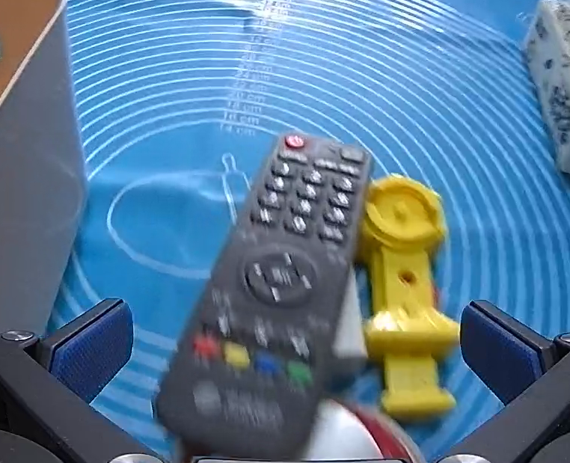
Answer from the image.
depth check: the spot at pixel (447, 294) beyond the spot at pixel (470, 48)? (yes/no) no
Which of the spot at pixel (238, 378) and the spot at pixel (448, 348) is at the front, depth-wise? spot at pixel (238, 378)
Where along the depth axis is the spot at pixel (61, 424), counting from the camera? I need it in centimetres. 6.8
